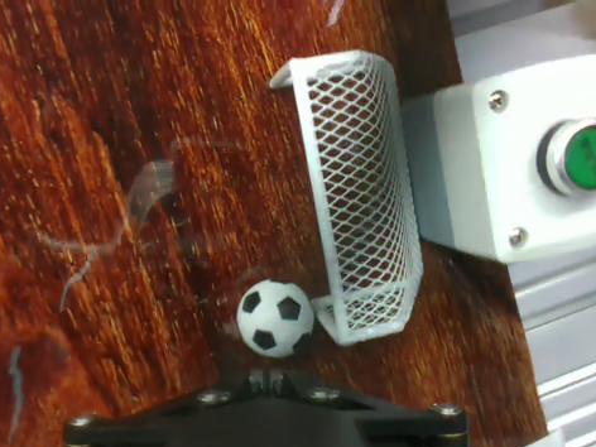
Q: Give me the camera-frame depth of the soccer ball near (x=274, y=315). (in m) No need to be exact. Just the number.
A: 0.25
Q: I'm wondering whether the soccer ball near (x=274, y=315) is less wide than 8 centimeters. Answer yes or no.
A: yes
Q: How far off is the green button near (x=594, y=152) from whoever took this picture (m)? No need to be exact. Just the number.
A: 0.21
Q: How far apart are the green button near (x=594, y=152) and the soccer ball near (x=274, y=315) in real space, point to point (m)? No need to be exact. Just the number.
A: 0.14
